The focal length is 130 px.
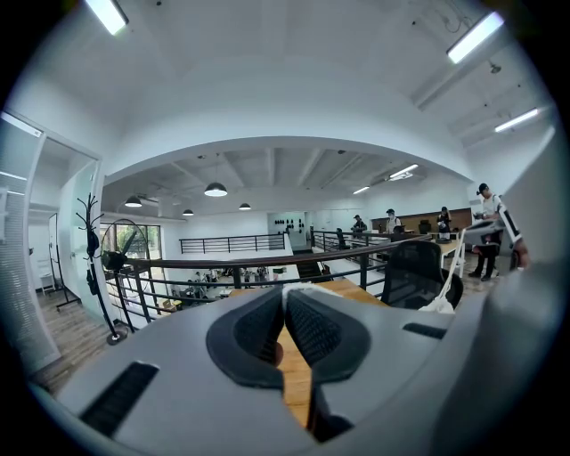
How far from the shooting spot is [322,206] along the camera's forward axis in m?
6.75

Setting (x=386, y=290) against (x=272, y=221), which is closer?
(x=386, y=290)

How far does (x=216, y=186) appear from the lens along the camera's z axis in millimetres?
2695

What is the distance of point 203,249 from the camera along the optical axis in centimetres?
664.9

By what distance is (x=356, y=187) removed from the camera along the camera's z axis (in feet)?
21.59

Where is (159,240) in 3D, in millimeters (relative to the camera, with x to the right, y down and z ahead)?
(-6358, 888, 5519)

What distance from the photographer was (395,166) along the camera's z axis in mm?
4295

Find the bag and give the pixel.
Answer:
(440, 305)

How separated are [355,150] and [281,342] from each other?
6.367ft

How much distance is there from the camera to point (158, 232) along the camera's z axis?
5.46m

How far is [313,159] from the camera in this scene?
429.0 cm

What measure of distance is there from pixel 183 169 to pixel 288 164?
368.4cm

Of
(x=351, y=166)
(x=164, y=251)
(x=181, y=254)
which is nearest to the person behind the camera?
(x=351, y=166)

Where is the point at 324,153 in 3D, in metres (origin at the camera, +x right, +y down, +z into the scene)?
(1.378, -2.312, 4.024)

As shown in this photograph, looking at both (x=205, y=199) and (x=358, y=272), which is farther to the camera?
(x=205, y=199)

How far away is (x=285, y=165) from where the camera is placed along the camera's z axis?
4.93 metres

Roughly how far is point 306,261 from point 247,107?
1.72 metres

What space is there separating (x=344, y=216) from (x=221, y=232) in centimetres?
659.4
